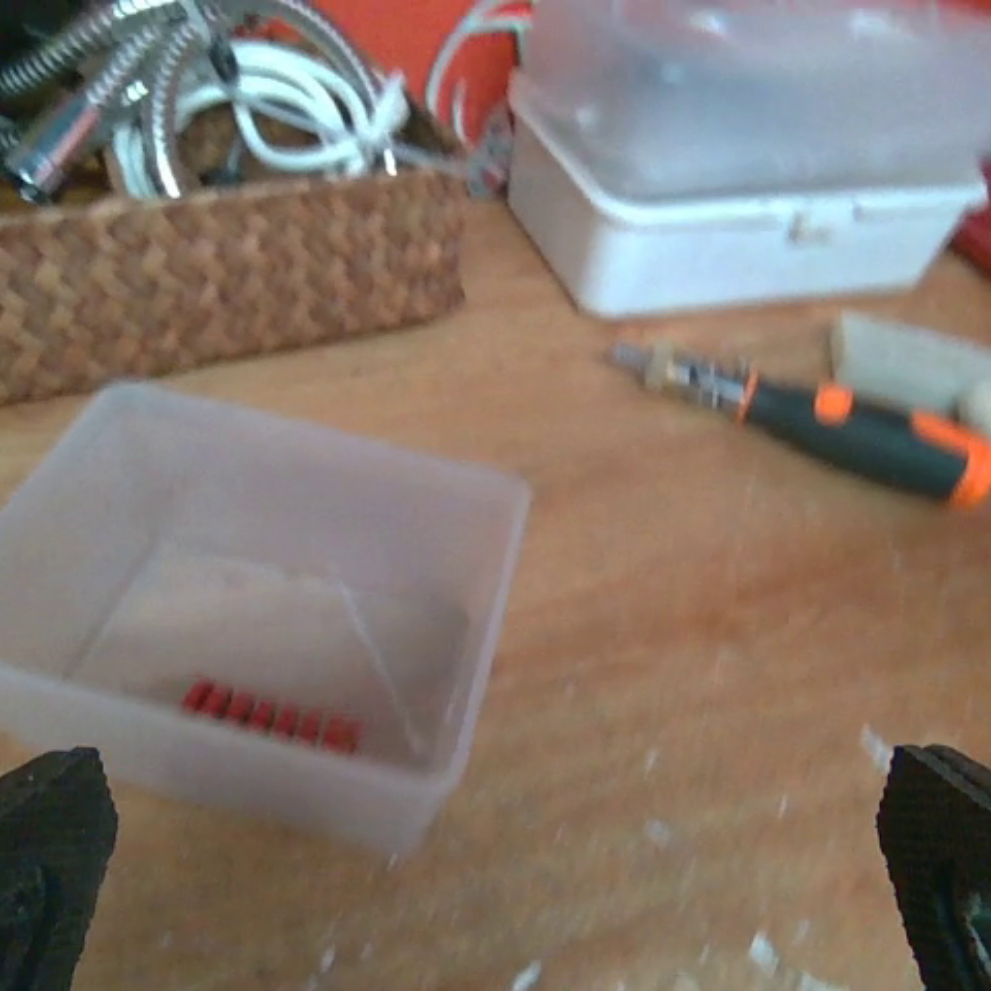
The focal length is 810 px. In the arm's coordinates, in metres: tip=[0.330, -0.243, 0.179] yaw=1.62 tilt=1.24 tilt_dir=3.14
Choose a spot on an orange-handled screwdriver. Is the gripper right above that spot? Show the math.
Orange-handled screwdriver: at (913, 453)
Spot straight below the gripper: below the image
Offset right in the image ≈ 0.211 m
Offset up in the image ≈ 0.233 m
Image right, in the arm's axes = (cos(yaw), sin(yaw)) = (cos(1.62), sin(1.62)) = (-0.049, 0.999)
Image up, in the arm's axes = (-sin(yaw), cos(yaw)) = (-0.999, -0.049)
Move = offset right * image right + offset up * image up = 0.211 * (-0.049, 0.999) + 0.233 * (-0.999, -0.049) = (-0.243, 0.199) m
Target = tip + move = (0.330, -0.243) + (-0.243, 0.199) = (0.087, -0.044) m
Distance to move = sqrt((-0.243)^2 + 0.199^2) = 0.314 m
Lined up (within 0.02 m)? 0.314 >= 0.02, so no
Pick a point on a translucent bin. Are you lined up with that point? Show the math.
Translucent bin: at (678, 98)
Spot straight below the gripper: below the image
Offset right in the image ≈ 0.088 m
Offset up in the image ≈ 0.351 m
Image right, in the arm's axes = (cos(yaw), sin(yaw)) = (cos(1.62), sin(1.62)) = (-0.049, 0.999)
Image up, in the arm's axes = (-sin(yaw), cos(yaw)) = (-0.999, -0.049)
Move = offset right * image right + offset up * image up = 0.088 * (-0.049, 0.999) + 0.351 * (-0.999, -0.049) = (-0.355, 0.071) m
Target = tip + move = (0.330, -0.243) + (-0.355, 0.071) = (-0.025, -0.172) m
Distance to move = sqrt((-0.355)^2 + 0.071^2) = 0.362 m
Lined up (within 0.02 m)? 0.362 >= 0.02, so no
